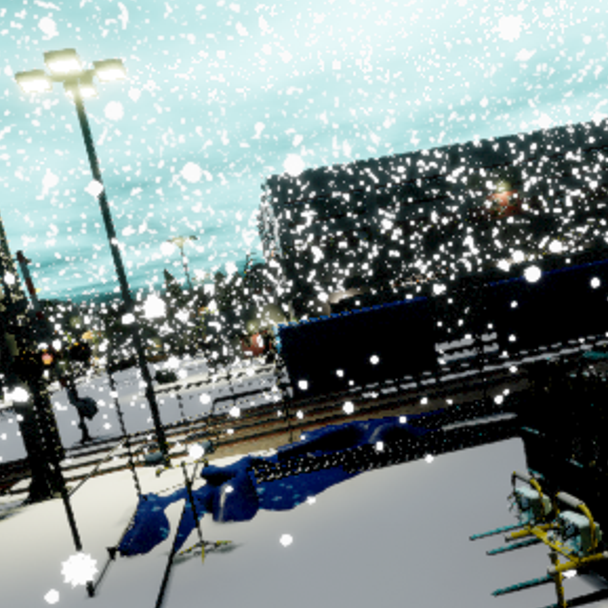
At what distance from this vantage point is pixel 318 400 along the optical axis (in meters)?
23.2

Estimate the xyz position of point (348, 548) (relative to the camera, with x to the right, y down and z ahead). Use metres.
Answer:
(0.64, 3.50, 9.12)

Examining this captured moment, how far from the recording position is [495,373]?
21.6 meters

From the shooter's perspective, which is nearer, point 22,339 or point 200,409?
point 22,339

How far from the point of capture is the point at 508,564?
293 inches

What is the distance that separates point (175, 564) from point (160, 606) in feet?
5.08

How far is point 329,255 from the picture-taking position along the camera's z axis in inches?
2350

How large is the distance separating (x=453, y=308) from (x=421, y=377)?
7851mm

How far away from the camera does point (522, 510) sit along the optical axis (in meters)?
5.14

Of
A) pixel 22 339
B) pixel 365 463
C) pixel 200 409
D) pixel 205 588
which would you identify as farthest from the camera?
pixel 200 409

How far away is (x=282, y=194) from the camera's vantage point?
2353 inches

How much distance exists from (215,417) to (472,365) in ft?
31.6

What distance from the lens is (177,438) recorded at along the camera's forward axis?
2215cm

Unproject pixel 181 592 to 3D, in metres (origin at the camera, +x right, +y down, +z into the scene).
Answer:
(-1.65, 3.95, 8.76)

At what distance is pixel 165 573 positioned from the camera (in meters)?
9.29

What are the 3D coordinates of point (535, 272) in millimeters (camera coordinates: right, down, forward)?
(2320, -273, 6700)

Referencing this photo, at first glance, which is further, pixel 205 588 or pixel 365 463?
pixel 365 463

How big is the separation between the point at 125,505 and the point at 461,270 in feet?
167

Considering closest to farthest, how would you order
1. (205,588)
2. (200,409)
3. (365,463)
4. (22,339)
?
(205,588) → (365,463) → (22,339) → (200,409)

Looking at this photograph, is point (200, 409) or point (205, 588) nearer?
point (205, 588)

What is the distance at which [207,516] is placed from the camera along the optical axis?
40.5ft

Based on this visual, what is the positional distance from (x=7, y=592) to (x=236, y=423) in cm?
1304

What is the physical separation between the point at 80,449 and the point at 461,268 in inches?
1723
